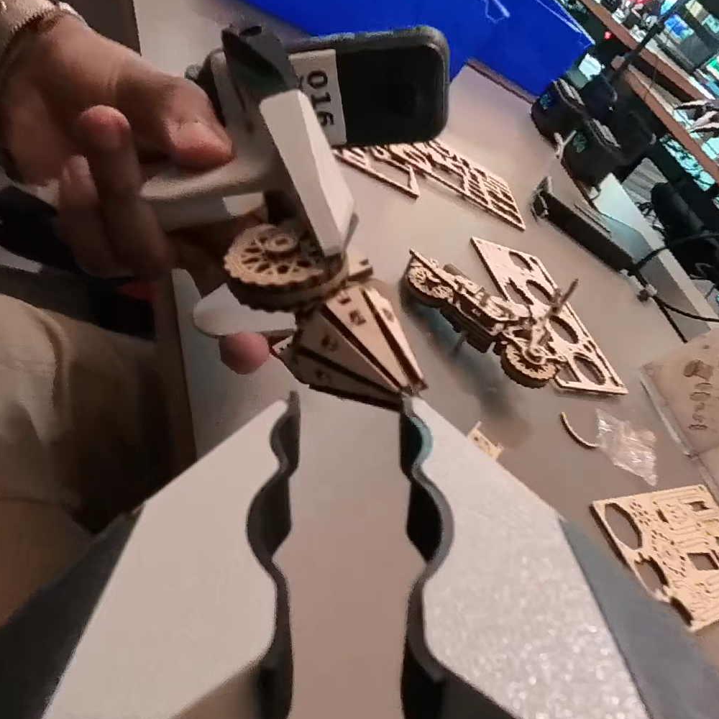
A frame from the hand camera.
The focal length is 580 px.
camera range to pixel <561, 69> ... 1035 mm
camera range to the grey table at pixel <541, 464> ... 361 mm
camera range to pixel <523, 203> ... 671 mm
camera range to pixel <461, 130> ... 716 mm
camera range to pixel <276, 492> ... 99 mm
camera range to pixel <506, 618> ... 72 mm
